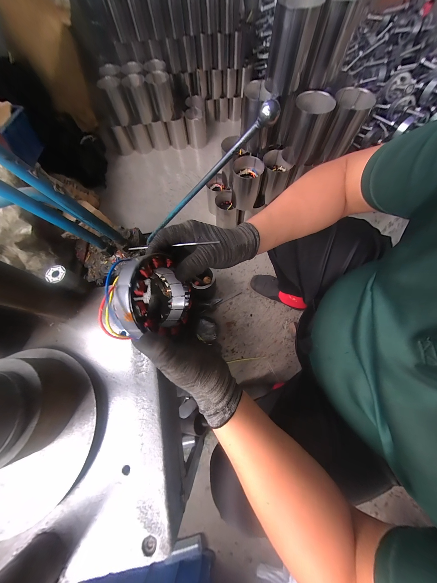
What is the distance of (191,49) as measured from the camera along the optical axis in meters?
0.996

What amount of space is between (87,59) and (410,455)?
1932 mm

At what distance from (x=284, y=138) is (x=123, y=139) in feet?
3.173

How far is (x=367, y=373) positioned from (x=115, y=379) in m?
0.421

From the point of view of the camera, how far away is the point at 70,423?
319 mm

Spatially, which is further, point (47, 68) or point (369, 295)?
point (47, 68)

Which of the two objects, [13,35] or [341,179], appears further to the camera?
[13,35]

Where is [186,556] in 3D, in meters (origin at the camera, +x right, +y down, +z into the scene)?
(-0.098, 0.801, 0.569)

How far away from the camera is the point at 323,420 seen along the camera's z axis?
351 millimetres

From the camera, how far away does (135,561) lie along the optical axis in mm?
276

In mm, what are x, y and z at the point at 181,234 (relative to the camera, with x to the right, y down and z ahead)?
(-54, -83, 274)

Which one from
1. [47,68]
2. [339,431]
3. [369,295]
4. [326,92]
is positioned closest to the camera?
[369,295]

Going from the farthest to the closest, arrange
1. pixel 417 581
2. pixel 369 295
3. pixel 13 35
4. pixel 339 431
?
pixel 13 35
pixel 339 431
pixel 369 295
pixel 417 581

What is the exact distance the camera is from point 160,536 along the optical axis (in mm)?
284

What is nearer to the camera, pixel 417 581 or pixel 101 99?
pixel 417 581

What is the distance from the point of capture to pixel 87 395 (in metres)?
0.334

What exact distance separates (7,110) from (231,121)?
46.80 inches

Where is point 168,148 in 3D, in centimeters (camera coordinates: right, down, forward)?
(-32.5, -93.6, 122.8)

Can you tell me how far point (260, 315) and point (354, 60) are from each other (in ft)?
4.737

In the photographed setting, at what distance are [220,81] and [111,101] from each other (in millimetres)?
649

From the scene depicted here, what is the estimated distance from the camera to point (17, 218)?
0.440m

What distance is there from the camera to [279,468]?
224mm

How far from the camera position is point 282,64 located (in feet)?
1.995
